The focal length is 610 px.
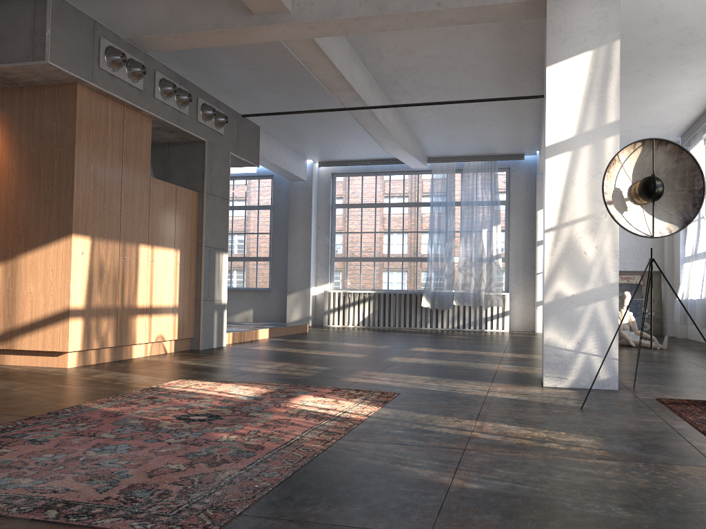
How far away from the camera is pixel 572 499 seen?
2.21m

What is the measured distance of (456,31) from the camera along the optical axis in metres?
7.42

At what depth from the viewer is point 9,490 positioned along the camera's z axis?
7.17 feet

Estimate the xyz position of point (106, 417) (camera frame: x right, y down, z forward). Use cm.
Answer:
(-154, 79, 346)

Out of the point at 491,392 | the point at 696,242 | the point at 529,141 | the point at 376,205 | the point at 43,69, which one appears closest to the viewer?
the point at 491,392

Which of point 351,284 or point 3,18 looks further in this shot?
point 351,284

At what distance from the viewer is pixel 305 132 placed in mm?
12131

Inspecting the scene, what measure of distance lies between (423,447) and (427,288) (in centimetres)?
1078

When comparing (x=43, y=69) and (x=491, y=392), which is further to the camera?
(x=43, y=69)

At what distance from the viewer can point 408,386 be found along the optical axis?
4936mm

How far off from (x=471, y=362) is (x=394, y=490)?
15.4 ft

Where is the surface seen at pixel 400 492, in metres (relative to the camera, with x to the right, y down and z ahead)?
(0.08, 0.79, 2.26)

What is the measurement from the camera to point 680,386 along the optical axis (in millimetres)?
5245

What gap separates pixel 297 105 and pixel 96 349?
5786 mm

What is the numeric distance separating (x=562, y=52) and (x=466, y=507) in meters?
4.24

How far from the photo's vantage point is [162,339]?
7.18 meters

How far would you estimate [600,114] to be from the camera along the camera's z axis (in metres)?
5.05

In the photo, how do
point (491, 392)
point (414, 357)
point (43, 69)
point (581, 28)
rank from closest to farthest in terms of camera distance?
1. point (491, 392)
2. point (581, 28)
3. point (43, 69)
4. point (414, 357)

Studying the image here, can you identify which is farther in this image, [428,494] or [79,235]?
[79,235]

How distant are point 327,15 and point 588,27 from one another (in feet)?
7.82

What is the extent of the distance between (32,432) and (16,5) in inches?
165

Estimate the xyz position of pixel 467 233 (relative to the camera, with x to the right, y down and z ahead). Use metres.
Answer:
(2.02, -1.00, 13.87)

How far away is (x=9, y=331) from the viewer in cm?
586
